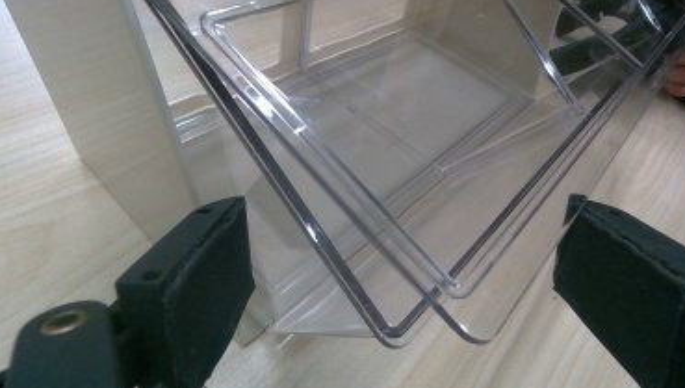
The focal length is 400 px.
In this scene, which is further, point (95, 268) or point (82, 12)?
point (95, 268)

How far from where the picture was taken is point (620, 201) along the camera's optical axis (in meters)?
0.24

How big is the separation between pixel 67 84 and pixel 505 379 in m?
0.20

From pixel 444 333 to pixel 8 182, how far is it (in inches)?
7.84

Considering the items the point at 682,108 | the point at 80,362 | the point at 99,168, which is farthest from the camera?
the point at 682,108

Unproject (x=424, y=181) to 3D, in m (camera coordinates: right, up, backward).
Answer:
(0.046, 0.007, -0.223)

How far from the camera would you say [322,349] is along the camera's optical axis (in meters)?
0.15

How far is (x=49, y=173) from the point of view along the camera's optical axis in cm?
18.8

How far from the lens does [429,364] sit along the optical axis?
15.7 centimetres

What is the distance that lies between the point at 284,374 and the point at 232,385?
0.02 meters

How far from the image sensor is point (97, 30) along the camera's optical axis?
10.2 cm

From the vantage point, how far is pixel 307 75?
26.5 cm

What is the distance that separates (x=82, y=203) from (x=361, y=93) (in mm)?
166

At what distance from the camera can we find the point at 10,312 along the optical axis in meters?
0.15

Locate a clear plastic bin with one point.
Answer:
[414, 138]

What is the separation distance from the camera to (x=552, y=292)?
0.19 meters

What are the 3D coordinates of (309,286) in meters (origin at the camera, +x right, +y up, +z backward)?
(-0.014, -0.039, -0.170)

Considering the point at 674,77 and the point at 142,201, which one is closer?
the point at 142,201
